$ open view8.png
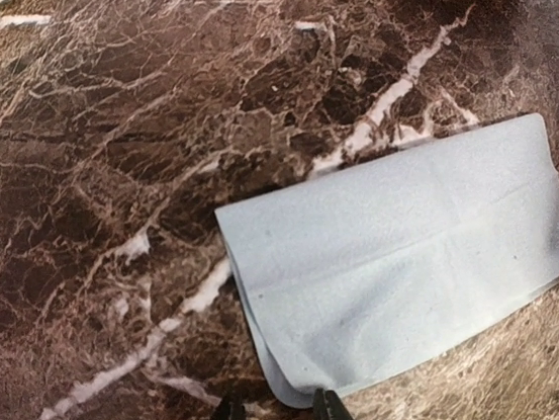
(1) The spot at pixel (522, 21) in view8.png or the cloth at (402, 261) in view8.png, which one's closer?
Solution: The cloth at (402, 261) in view8.png
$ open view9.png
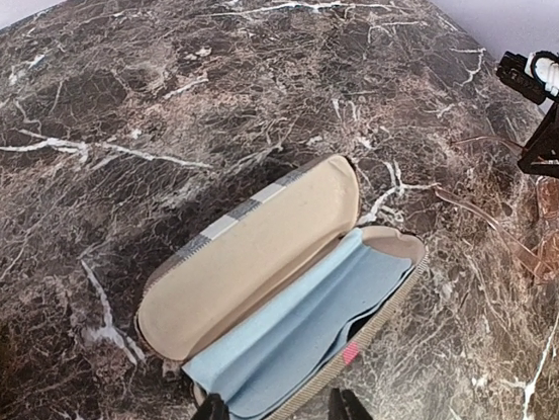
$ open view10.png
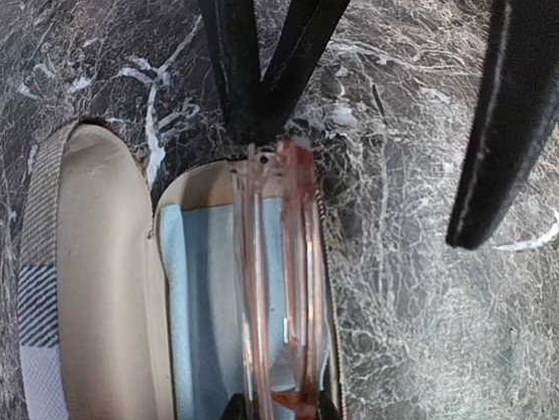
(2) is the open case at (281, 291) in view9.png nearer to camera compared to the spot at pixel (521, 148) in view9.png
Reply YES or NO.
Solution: YES
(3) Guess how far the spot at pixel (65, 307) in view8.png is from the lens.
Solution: Approximately 9.2 centimetres
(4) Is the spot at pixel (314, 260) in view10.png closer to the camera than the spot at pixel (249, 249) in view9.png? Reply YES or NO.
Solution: YES
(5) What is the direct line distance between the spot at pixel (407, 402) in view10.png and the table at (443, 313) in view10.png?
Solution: Approximately 3.9 centimetres
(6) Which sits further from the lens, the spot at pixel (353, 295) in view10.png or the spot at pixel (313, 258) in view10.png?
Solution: The spot at pixel (353, 295) in view10.png
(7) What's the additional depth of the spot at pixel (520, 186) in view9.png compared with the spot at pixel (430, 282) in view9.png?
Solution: Approximately 8.5 centimetres
